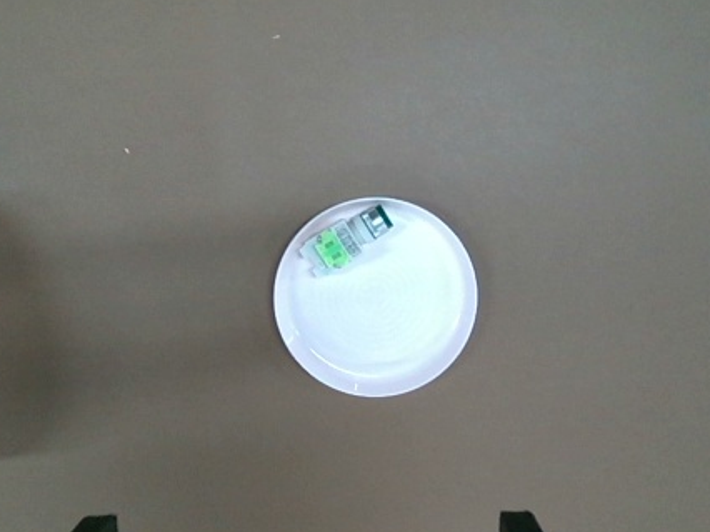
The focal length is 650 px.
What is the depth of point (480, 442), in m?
0.628
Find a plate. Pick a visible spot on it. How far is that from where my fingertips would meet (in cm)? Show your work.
Where the fingertips would meet: at (309, 526), depth ≈ 16.4 cm
Plate: at (375, 329), depth ≈ 60.5 cm
Ahead = object depth − fingertip depth = 60.5 − 16.4 = 44.1 cm
Right of the fingertips ≈ 3.3 cm
Down from the fingertips ≈ -2.4 cm
Distance = √(ahead² + right² + down²) = √(44.1² + 3.3² + (-2.4)²) = 44.3 cm
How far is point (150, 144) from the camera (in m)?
0.579
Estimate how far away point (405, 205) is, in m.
0.576
